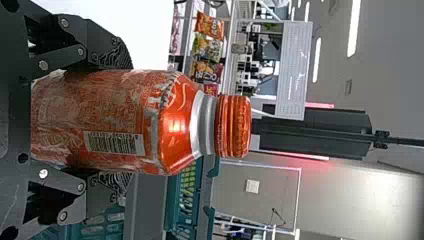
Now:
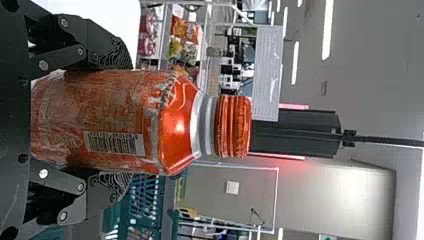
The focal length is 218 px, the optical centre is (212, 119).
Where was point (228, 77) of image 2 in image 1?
[246, 74]
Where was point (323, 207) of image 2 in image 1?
[347, 210]
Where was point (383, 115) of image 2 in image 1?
[417, 116]
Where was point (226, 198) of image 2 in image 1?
[246, 196]
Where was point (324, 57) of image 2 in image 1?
[349, 54]
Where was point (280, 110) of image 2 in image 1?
[306, 109]
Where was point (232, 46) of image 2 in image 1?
[251, 43]
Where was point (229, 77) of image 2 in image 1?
[247, 74]
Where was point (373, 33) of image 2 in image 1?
[407, 27]
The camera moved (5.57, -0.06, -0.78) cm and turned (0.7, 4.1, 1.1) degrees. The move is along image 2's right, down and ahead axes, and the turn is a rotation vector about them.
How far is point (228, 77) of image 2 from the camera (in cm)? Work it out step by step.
In image 1: (246, 74)
Lens distortion: small
Corrected for the turn = (246, 74) rotated by (-0.7, -4.1, -1.1) degrees = (229, 77)
Parallax in x = 229 − 228 = 1 px, too small to triangulate
Depth by eye ≈ 834.7 cm
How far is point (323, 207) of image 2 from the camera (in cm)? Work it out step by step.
In image 1: (347, 210)
Lens distortion: small
Corrected for the turn = (347, 210) rotated by (-0.7, -4.1, -1.1) degrees = (329, 207)
Parallax in x = 329 − 323 = 6 px, too small to triangulate
Depth by eye ≈ 213.8 cm
